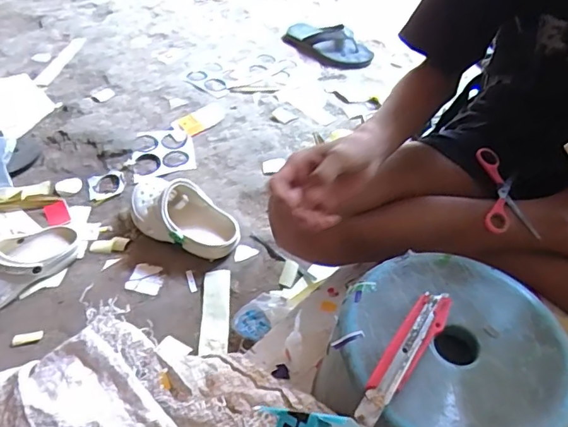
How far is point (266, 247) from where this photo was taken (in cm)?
89.4

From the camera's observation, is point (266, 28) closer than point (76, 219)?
No

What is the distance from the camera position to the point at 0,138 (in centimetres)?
103.5

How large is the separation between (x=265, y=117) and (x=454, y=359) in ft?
2.635

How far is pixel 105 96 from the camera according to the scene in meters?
1.184

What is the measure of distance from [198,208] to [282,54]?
0.614 metres

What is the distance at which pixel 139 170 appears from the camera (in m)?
1.044

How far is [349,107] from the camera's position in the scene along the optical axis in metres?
1.231

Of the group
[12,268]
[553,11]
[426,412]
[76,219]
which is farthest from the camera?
[76,219]

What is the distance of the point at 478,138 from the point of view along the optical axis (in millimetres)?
763

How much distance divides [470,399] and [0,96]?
1198 mm

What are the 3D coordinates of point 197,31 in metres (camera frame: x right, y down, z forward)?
(-0.242, -0.506, 1.392)

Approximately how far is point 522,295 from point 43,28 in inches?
53.75

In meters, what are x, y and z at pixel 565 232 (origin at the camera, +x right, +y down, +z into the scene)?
(0.384, 0.026, 0.681)

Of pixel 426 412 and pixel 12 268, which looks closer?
pixel 426 412

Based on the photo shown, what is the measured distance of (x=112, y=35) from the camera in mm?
1342

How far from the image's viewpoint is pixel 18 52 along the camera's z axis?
1.306m

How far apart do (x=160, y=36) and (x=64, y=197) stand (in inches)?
22.76

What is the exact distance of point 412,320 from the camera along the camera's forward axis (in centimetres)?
48.9

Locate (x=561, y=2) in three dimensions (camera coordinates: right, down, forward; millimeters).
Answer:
(346, -262, 621)

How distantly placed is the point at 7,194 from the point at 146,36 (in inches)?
23.36

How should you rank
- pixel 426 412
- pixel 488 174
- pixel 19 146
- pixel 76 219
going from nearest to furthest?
1. pixel 426 412
2. pixel 488 174
3. pixel 76 219
4. pixel 19 146
